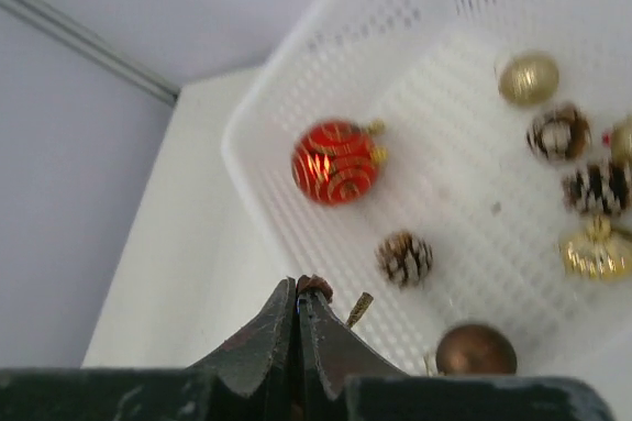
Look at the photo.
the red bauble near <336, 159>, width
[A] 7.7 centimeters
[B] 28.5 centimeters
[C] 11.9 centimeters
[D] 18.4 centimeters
A

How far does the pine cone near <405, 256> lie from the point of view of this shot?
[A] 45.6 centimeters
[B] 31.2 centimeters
B

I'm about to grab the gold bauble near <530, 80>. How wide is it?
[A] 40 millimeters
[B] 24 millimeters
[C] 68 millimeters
A

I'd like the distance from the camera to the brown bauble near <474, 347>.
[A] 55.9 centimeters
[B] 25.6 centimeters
B

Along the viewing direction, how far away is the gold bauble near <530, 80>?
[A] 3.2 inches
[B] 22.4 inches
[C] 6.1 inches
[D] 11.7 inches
D

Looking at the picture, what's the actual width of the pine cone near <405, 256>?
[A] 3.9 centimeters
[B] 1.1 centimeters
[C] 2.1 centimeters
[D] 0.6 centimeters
A

